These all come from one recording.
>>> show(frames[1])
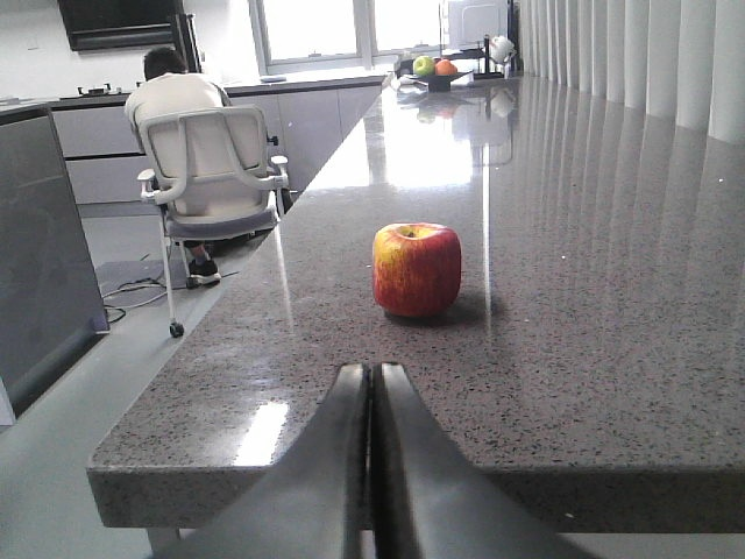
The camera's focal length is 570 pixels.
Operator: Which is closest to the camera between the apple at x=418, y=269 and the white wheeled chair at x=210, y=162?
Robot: The apple
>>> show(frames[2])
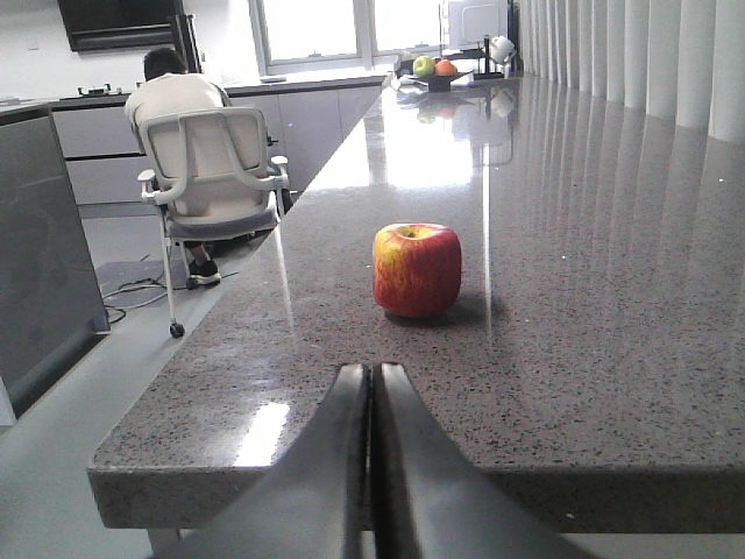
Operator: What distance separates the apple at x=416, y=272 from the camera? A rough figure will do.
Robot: 0.4 meters
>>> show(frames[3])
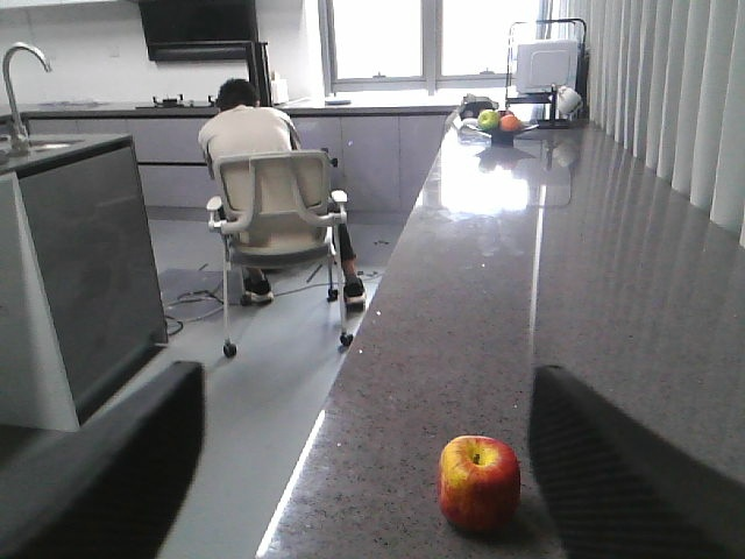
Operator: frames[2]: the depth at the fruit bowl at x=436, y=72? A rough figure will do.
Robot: 2.2 meters
